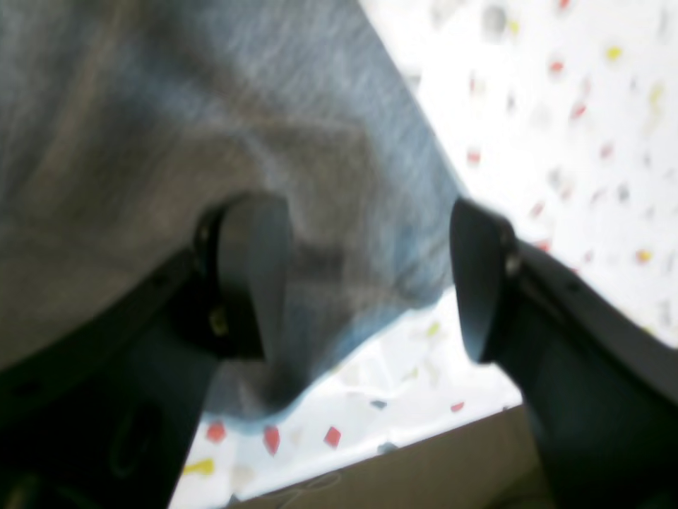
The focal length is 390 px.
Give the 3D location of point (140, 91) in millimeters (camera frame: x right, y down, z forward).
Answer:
(-67, -55, 136)

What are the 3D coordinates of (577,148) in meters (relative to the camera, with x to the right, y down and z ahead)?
(0.113, -0.050, 0.175)

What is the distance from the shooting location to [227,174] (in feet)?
0.44

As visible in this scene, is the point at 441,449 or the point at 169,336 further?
the point at 441,449

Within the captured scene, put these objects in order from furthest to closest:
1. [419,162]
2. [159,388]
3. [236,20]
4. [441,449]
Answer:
[441,449]
[419,162]
[236,20]
[159,388]

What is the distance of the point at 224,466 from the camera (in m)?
0.17

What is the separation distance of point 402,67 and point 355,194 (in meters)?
0.05

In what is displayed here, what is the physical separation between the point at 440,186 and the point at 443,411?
11.3 centimetres

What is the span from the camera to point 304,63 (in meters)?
0.14

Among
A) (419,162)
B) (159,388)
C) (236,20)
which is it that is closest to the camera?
(159,388)

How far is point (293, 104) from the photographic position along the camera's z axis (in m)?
0.14

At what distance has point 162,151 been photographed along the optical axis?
13.2cm

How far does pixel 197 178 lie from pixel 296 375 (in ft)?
0.31

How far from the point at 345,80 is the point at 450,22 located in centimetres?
4.9

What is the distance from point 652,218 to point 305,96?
0.624 feet

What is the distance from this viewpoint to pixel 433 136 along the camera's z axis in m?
0.16

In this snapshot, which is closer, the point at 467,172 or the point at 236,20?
the point at 236,20

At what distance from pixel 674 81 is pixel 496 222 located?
17.6 cm

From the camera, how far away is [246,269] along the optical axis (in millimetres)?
83

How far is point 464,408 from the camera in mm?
196

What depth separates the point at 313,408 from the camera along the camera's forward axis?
17.8 cm

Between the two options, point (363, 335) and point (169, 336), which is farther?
point (363, 335)

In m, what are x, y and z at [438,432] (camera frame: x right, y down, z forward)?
(0.051, 0.091, 0.195)
